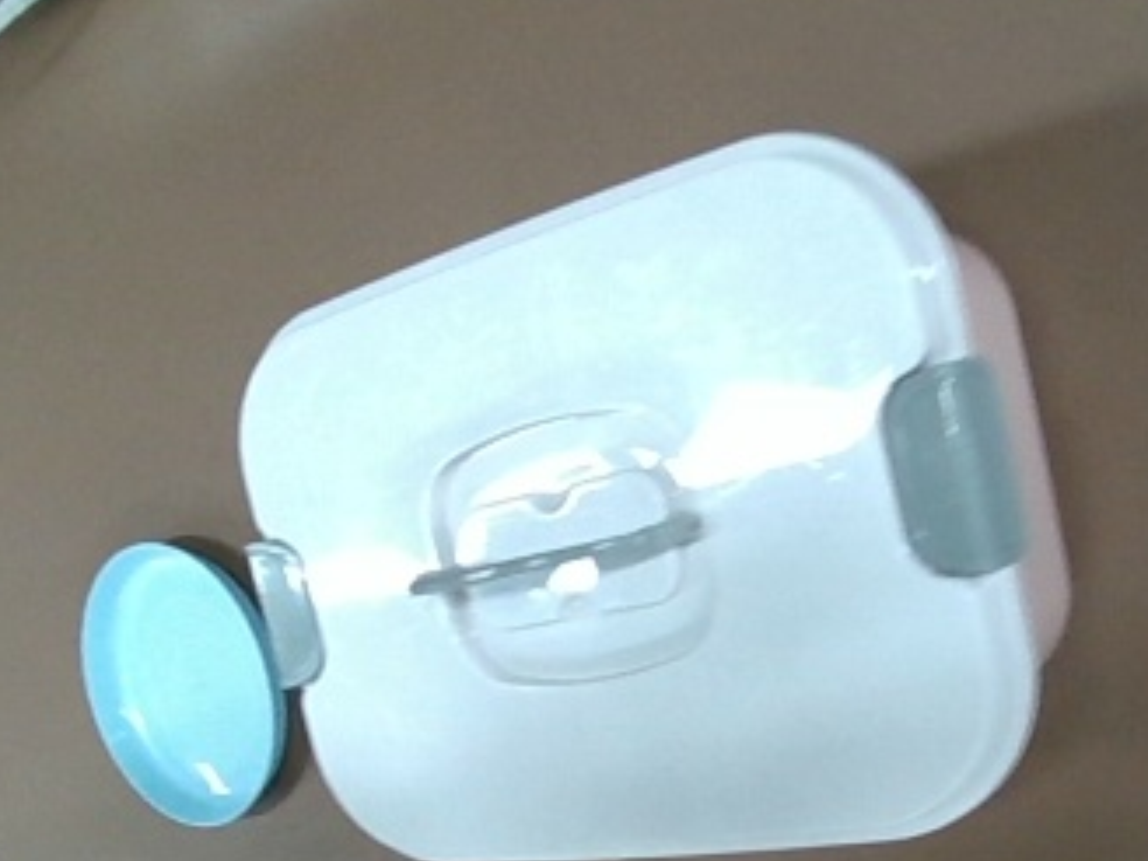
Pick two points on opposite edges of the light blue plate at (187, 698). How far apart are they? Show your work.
Physical span ≈ 18.4 cm
Opposite edges: (141, 544), (221, 823)
Apparent span = √((221 - 141)² + (823 - 544)²) = 290 px
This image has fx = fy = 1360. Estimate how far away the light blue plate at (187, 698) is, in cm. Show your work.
Depth = focal length · physical span / apparent span = 1360 · 18.4 / 290 = 86.3 cm
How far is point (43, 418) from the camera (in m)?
0.898
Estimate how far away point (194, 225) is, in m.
0.788
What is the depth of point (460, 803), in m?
0.563
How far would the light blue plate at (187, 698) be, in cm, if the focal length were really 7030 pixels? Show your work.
Depth = focal length · physical span / apparent span = 7030 · 18.4 / 290 = 446.0 cm
